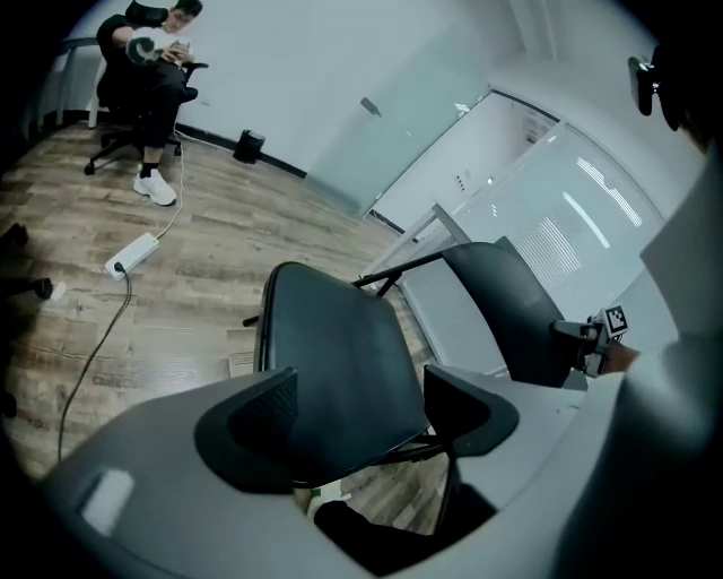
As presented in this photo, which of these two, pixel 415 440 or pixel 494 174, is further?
pixel 494 174

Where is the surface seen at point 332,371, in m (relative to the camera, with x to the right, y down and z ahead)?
(-0.045, 0.143, 0.265)

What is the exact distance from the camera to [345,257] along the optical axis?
1324mm

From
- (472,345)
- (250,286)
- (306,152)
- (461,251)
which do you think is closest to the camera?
(461,251)

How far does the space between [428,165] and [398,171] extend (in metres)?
0.715

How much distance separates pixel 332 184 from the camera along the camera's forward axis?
1.683 m

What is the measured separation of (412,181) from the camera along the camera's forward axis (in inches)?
87.80

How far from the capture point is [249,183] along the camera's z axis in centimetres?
103.2

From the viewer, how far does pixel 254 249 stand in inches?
30.85

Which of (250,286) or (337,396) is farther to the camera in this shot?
(250,286)

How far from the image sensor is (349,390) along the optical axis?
0.263 m

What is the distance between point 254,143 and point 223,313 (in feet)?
4.869

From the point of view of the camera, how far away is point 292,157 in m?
1.415

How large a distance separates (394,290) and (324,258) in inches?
29.41

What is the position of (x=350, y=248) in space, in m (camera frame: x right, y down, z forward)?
(-0.081, -0.329, 1.479)

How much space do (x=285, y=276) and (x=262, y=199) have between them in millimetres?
1081

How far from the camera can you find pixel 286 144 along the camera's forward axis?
128.3cm
